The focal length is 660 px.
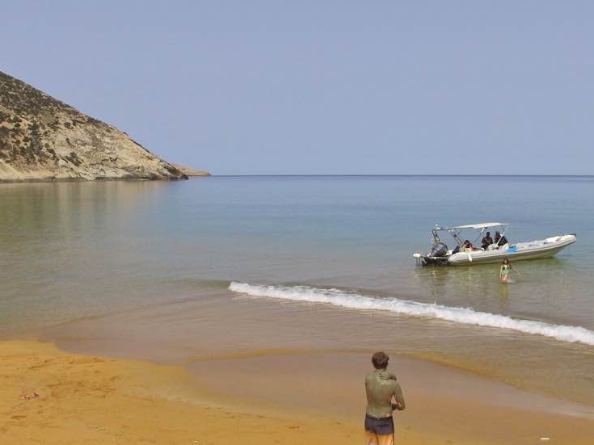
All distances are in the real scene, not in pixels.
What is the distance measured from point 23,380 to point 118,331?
16.3 feet

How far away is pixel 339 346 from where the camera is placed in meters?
16.1

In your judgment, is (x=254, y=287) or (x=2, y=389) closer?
(x=2, y=389)

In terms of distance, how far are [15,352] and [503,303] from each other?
49.1 feet

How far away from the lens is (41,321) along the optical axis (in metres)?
19.1

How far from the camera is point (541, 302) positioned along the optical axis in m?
21.9

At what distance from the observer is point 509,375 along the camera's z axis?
529 inches

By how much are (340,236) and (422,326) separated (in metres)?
27.5

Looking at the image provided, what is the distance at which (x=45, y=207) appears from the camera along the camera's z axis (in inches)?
2320

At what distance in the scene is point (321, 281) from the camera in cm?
2628

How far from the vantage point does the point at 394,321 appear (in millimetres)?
18781

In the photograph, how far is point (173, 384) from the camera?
513 inches

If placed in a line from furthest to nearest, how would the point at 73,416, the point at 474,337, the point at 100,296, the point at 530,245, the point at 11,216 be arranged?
the point at 11,216 > the point at 530,245 > the point at 100,296 > the point at 474,337 > the point at 73,416

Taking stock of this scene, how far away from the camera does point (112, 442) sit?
964 centimetres

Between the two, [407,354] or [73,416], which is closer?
[73,416]

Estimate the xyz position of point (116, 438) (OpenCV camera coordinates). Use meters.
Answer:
(-2.61, 3.16, 9.88)

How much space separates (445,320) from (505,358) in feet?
13.6

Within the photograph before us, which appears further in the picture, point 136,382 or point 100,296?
point 100,296

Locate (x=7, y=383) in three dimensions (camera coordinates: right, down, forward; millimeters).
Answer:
(-5300, 2987, 12707)

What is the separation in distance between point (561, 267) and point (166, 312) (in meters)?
19.0

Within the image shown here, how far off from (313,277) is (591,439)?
706 inches

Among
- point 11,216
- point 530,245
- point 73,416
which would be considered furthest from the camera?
point 11,216

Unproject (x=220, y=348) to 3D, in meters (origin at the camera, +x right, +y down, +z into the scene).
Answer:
(-1.81, 3.04, 16.02)
